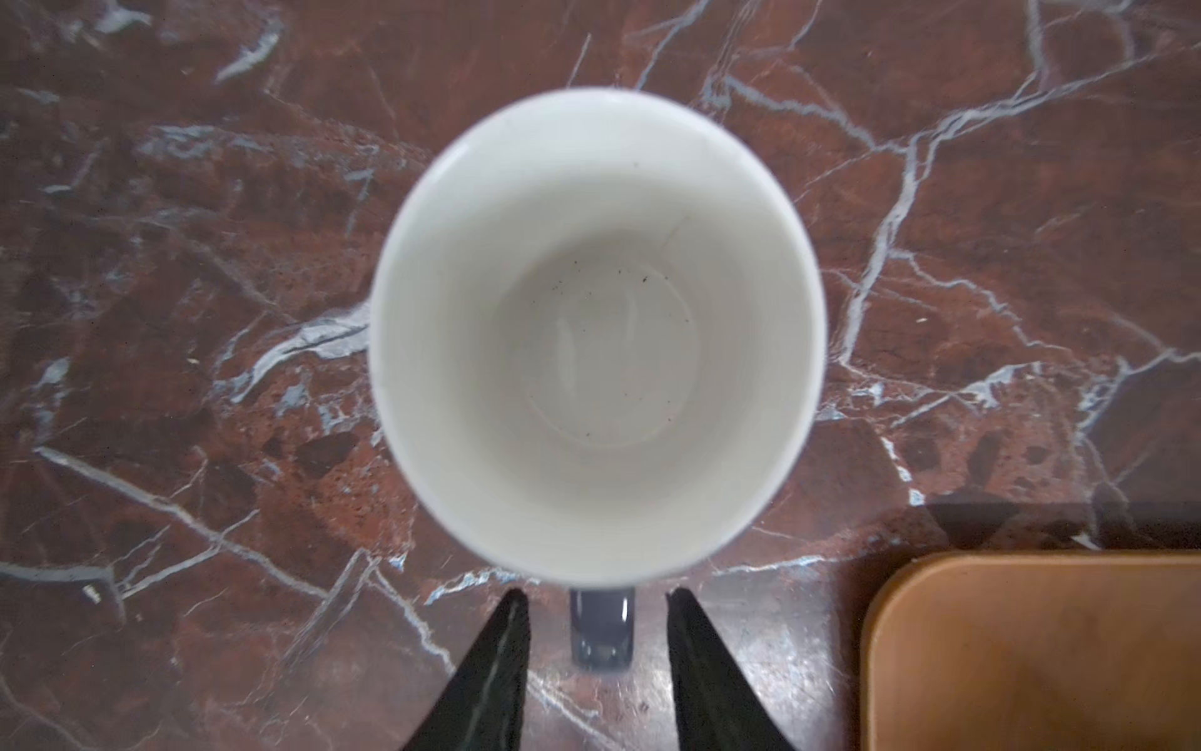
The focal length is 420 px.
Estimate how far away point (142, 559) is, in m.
0.181
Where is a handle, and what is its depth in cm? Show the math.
Position in the image: (610, 634)
Edges: (571, 630), (632, 628)
Span in the image = √((632 - 571)² + (630 - 628)²) = 61 px
True span ≈ 1.4 cm
Depth = focal length × true span / span in the image = 420 × 1.4 / 61 = 9.6 cm
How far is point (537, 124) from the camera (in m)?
0.081
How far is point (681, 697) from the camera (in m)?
0.082
